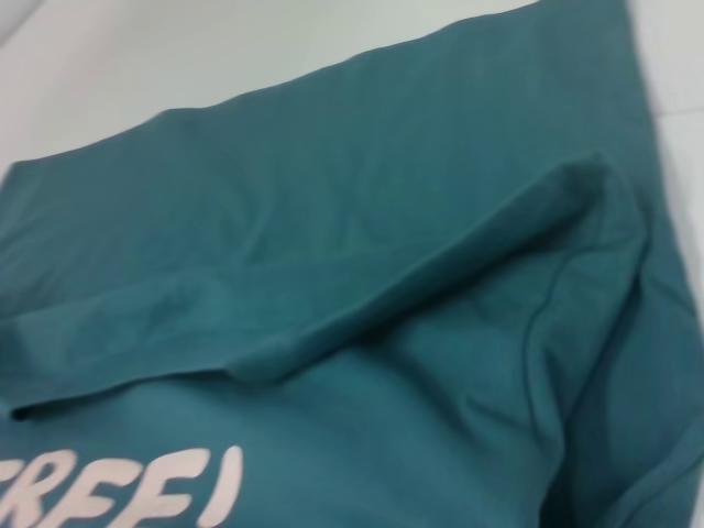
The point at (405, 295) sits 30 centimeters from the camera.
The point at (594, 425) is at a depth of 23 centimeters.
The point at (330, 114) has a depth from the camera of 45 centimeters.
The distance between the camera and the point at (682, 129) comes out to 31 centimeters.
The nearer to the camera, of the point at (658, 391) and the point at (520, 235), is the point at (658, 391).
